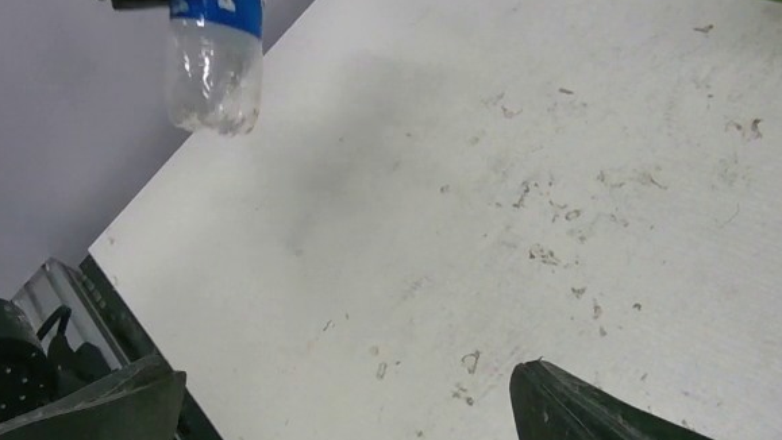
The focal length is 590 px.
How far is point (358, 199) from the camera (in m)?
0.472
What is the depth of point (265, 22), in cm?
71.4
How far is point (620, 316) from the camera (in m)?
0.314
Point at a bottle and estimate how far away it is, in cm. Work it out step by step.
Pixel: (215, 7)
Opposite edges: (168, 54), (262, 57)
Size in the image = √((262 - 168)² + (57 - 54)²) = 94 px
Actual size ≈ 6.4 cm
Distance = focal length × actual size / size in the image = 590 × 6.4 / 94 = 40.2 cm
